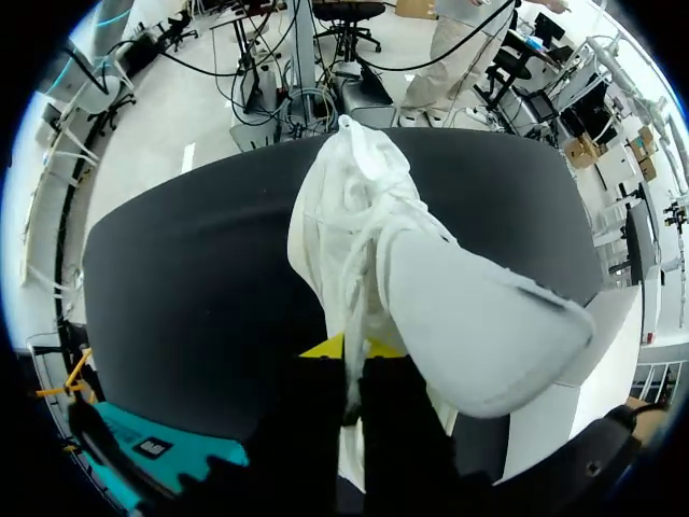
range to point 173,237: 252 millimeters
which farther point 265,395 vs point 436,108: point 436,108
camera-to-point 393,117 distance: 941 millimeters
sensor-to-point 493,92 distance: 1337 millimeters
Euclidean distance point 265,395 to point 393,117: 1128 millimeters
